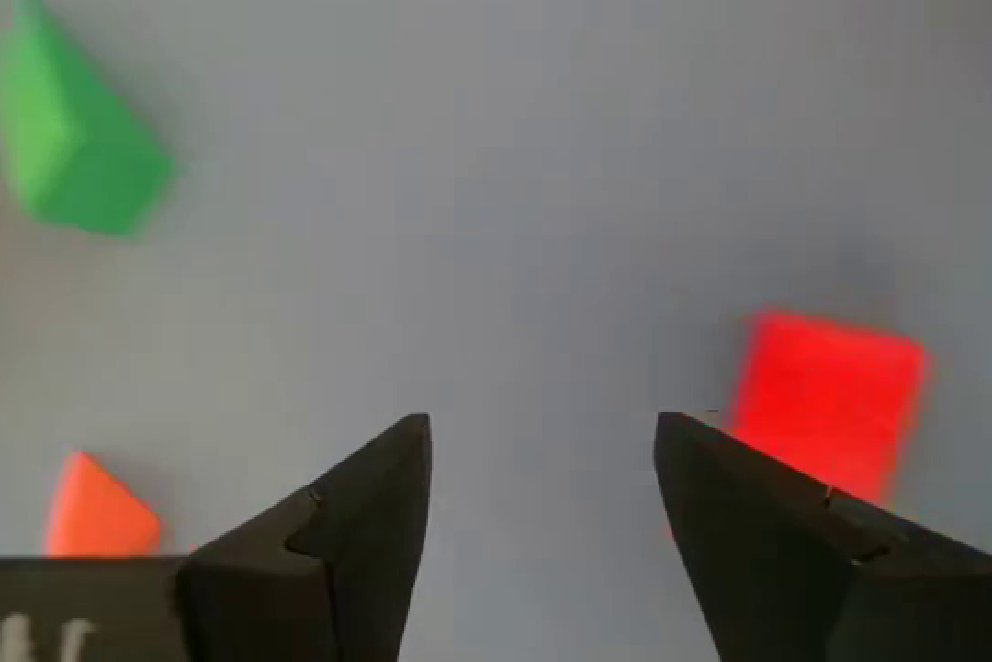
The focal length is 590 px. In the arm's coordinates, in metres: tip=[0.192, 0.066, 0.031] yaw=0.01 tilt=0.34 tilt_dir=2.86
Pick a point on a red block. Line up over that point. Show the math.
Red block: at (833, 376)
Spot straight below the gripper: (580, 373)
Offset right in the picture ≈ 0.050 m
Offset up in the picture ≈ 0.009 m
Picture right, in the arm's axes = (cos(yaw), sin(yaw)) = (cos(0.01), sin(0.01)) = (1.000, 0.010)
Picture up, in the arm's axes = (-sin(yaw), cos(yaw)) = (-0.010, 1.000)
Move = offset right * picture right + offset up * picture up = 0.050 * (1.000, 0.010) + 0.009 * (-0.010, 1.000) = (0.050, 0.009) m
New position = tip + move = (0.192, 0.066) + (0.050, 0.009) = (0.242, 0.075) m
Distance to move = sqrt(0.050^2 + 0.009^2) = 0.051 m
Lined up before the move (within 0.02 m)? 0.051 >= 0.02, so no
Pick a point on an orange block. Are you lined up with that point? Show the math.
Orange block: at (105, 525)
Spot straight below the gripper: (580, 373)
Offset right in the picture ≈ -0.141 m
Offset up in the picture ≈ -0.059 m
Picture right, in the arm's axes = (cos(yaw), sin(yaw)) = (cos(0.01), sin(0.01)) = (1.000, 0.010)
Picture up, in the arm's axes = (-sin(yaw), cos(yaw)) = (-0.010, 1.000)
Move = offset right * picture right + offset up * picture up = -0.141 * (1.000, 0.010) + (-0.059) * (-0.010, 1.000) = (-0.140, -0.060) m
New position = tip + move = (0.192, 0.066) + (-0.140, -0.060) = (0.052, 0.006) m
Distance to move = sqrt((-0.140)^2 + (-0.060)^2) = 0.152 m
Lined up (within 0.02 m)? 0.152 >= 0.02, so no
